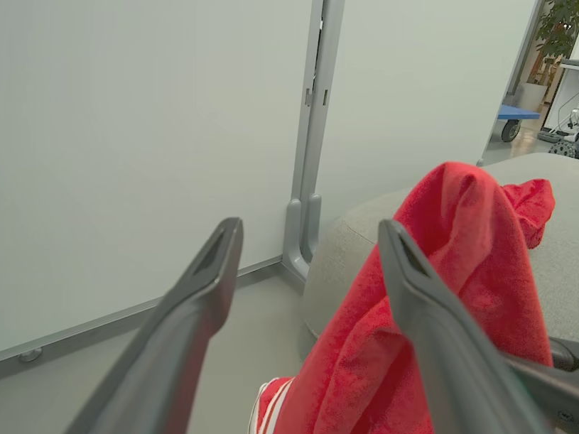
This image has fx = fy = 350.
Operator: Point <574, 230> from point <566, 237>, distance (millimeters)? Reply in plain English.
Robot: distance from point <574, 230> to point <566, 237> is roughly 44 millimeters
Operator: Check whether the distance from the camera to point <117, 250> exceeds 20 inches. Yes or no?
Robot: yes
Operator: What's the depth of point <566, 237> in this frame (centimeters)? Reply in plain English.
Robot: Point <566, 237> is at a depth of 52.0 centimeters.
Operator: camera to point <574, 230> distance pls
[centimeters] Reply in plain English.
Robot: Point <574, 230> lies at roughly 54.5 centimeters from the camera.
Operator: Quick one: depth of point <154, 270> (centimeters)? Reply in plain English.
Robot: From where the picture was taken, point <154, 270> is about 69.2 centimeters away.
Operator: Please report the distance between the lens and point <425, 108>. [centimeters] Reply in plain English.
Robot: From the viewpoint of this photo, point <425, 108> is 103.5 centimeters away.
